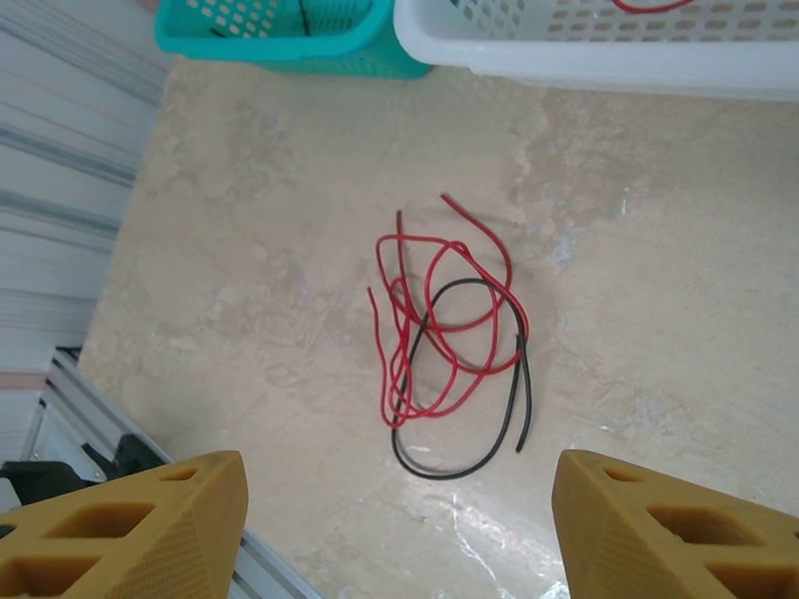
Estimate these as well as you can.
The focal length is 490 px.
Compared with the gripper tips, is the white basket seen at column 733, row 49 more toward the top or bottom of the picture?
Top.
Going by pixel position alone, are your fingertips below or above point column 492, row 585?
Above.
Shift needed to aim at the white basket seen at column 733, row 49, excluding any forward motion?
125 millimetres right; 73 millimetres up.
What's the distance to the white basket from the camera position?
184 millimetres.
